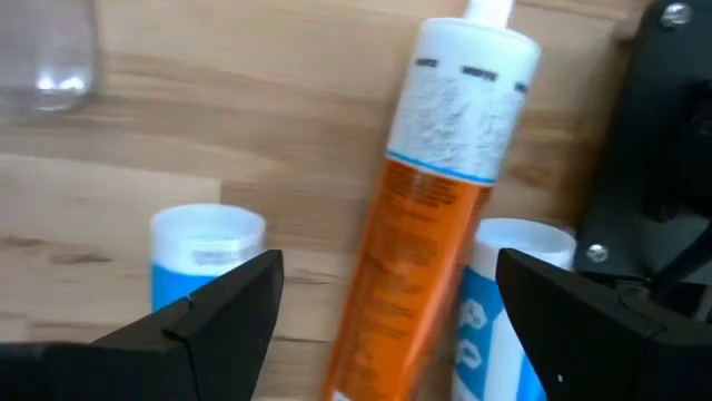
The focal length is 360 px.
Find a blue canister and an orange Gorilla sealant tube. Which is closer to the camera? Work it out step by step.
Blue canister: at (206, 235), depth ≈ 14.8 cm
Orange Gorilla sealant tube: at (475, 60), depth ≈ 12.7 cm
Comparison: 12.7 < 14.8
Closer to the camera: orange Gorilla sealant tube
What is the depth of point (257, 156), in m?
0.177
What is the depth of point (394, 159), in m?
0.146
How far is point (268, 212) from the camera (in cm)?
18.5
